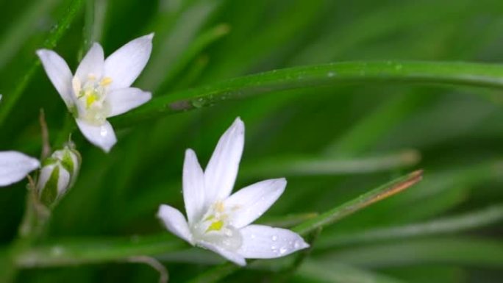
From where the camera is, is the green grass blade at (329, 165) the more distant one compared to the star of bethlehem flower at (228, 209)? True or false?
True

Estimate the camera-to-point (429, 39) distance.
Maybe 42.7 centimeters.

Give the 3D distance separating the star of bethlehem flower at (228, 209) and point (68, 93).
Close to 4.4 centimeters.

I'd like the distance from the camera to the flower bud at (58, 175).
I'd estimate 25.5 centimeters.

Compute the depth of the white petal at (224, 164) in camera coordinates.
Depth: 27.2 centimeters.

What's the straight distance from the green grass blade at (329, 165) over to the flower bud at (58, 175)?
Straight line: 12.4 centimeters.

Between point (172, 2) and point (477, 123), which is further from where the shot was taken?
It would be point (477, 123).

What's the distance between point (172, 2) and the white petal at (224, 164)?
About 13.0 centimeters apart.

